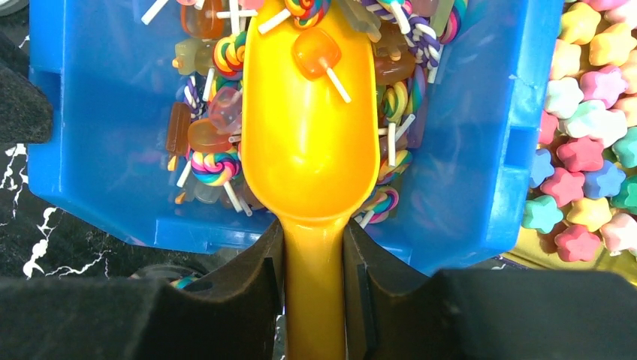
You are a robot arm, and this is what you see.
- please estimate depth for the yellow scoop near (308, 142)
(in centimeters) Number only.
= 15.4
- Given the spot at (449, 52) and the blue bin near (98, 112), return the one farther from the camera.
= spot at (449, 52)
- Range to the spot at (29, 209) (centimeters)? Number only.
= 21.3
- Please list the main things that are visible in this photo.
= Scoop, bin, lollipops, other assorted candies, star-shaped pieces, dark marbled surface, gripper
- What's the depth of the spot at (570, 341) in this frame (centimeters)? Number only.
= 2.9
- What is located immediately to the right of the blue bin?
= A container of colourful star-shaped pieces
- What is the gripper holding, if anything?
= The handle of a yellow scoop
